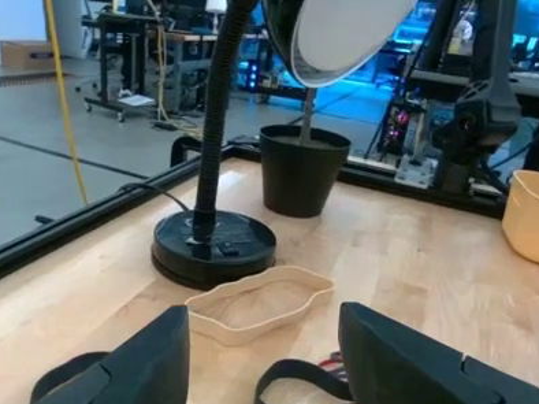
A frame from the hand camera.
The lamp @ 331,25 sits 23 centimetres from the gripper's fingertips.
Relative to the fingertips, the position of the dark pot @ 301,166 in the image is higher.
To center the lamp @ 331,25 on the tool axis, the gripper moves 6 centimetres to the right and 9 centimetres up.
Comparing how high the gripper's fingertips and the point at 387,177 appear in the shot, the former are lower.
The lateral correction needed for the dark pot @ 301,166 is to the right.
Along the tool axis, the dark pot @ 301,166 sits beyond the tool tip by 44 centimetres.
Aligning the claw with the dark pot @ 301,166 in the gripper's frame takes 9 centimetres to the right and 4 centimetres down.
